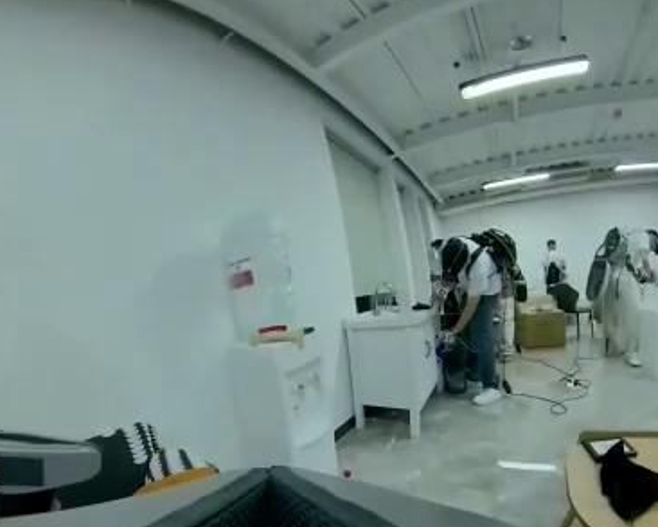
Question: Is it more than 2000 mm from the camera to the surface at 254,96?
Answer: No

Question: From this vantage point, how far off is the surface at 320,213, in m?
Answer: Approx. 1.838 m

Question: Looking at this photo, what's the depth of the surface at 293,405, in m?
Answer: Approx. 0.832 m

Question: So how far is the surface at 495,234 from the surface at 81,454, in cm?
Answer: Approx. 241.4 cm

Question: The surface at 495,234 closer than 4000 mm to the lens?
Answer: Yes

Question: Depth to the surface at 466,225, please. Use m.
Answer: Approx. 4.799 m

